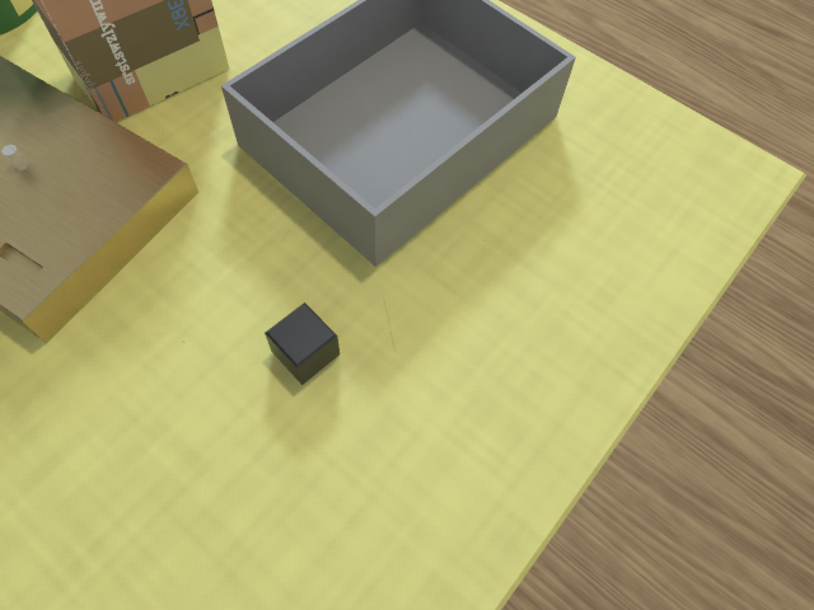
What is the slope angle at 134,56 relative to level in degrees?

90

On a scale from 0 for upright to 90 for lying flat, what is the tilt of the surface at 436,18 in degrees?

0

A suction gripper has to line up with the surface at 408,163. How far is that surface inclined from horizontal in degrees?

0

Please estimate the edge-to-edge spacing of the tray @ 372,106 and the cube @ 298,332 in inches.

1.6

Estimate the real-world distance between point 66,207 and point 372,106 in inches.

5.9

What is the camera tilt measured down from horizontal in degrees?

62

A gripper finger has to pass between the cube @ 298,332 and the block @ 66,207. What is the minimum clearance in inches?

3.1

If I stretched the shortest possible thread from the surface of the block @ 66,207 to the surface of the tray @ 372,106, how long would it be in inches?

1.2

